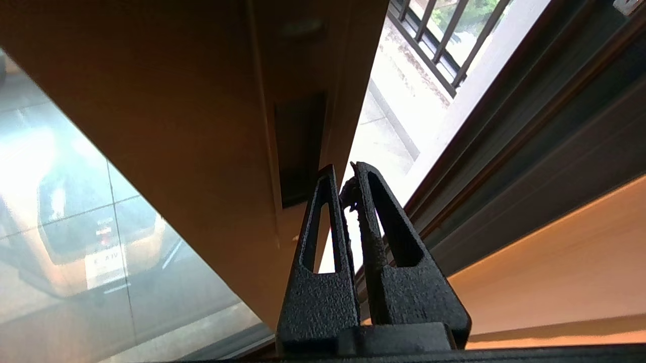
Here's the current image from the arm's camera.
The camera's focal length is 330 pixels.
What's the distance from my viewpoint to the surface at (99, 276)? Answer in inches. 43.7 in
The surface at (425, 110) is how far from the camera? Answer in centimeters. 127.8 cm
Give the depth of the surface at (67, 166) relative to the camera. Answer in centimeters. 126.9 cm
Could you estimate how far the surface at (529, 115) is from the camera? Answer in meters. 0.259 m
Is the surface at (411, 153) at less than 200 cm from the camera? yep
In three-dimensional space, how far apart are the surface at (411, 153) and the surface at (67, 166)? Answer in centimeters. 143.8 cm
